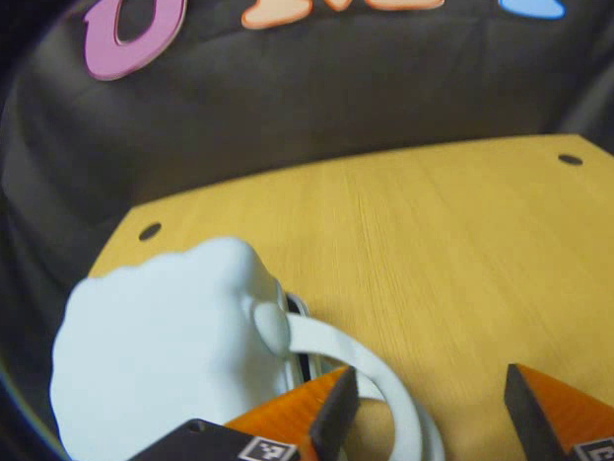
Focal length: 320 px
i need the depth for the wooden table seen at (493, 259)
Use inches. Roughly 12.5 inches from the viewpoint.
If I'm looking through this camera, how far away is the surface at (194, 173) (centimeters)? I'd estimate 64.2 centimeters.
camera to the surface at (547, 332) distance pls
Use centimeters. Its depth is about 22.0 centimeters.
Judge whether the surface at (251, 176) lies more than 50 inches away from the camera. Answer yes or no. no
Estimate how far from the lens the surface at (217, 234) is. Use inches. It's 20.1 inches away.
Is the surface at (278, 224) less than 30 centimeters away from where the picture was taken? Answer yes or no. no
